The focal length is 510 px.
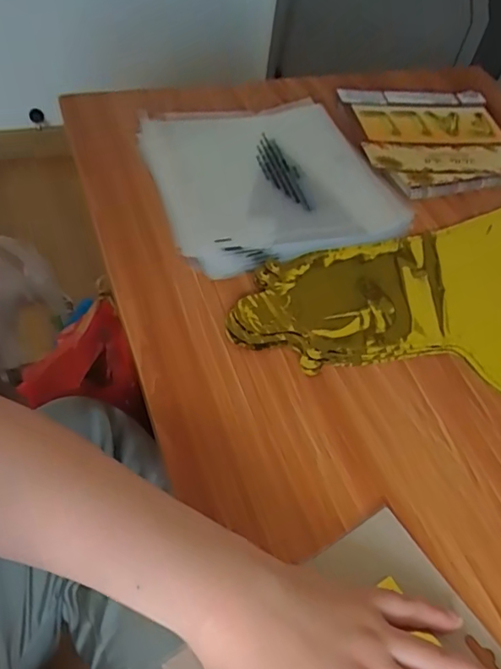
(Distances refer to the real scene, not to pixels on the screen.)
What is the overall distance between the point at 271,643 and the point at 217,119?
0.496 metres

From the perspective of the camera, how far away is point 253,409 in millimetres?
360

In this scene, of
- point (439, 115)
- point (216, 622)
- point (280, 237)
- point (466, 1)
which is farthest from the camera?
point (466, 1)

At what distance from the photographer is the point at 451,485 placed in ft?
1.101

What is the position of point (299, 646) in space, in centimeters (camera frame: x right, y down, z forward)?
(2.3, 14.7, 22.6)

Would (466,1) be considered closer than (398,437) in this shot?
No

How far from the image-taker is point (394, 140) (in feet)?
1.897

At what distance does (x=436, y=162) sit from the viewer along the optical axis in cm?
55.8

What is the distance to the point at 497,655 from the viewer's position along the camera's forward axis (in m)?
0.271

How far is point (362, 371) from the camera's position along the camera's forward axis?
0.386m

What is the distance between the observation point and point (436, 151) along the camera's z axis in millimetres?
571

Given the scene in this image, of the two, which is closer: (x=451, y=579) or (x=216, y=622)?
(x=216, y=622)

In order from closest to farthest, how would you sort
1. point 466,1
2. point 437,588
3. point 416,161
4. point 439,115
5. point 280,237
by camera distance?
point 437,588 < point 280,237 < point 416,161 < point 439,115 < point 466,1

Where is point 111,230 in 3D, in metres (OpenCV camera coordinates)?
(-0.103, -0.075, 0.392)

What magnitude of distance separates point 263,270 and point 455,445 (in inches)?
7.89

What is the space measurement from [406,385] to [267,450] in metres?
0.117

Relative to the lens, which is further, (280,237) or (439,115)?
(439,115)

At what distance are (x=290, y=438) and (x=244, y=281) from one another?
0.145m

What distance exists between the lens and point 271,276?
1.407 ft

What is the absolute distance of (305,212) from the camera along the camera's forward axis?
0.487m

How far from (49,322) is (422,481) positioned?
3.539 feet

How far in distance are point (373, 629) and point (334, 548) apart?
0.185 feet

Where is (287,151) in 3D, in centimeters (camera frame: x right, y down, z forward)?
(3.7, -18.0, 54.3)
